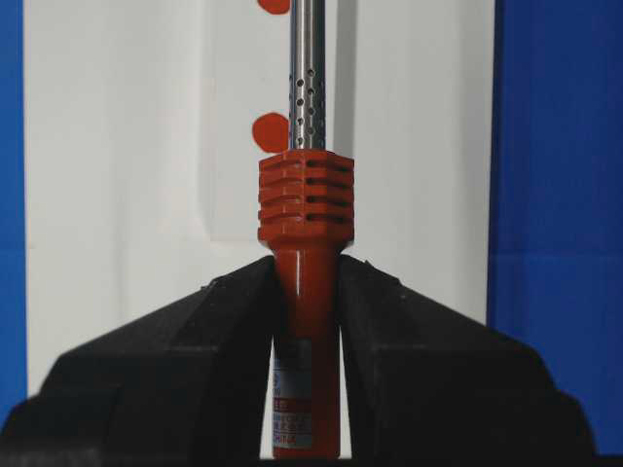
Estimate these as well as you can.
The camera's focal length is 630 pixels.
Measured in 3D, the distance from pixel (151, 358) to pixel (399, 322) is 37 millimetres.
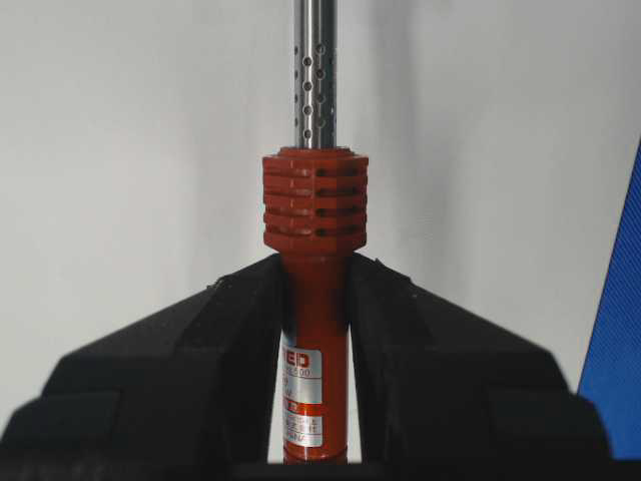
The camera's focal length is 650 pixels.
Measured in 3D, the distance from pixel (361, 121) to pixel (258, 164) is 35 millimetres.
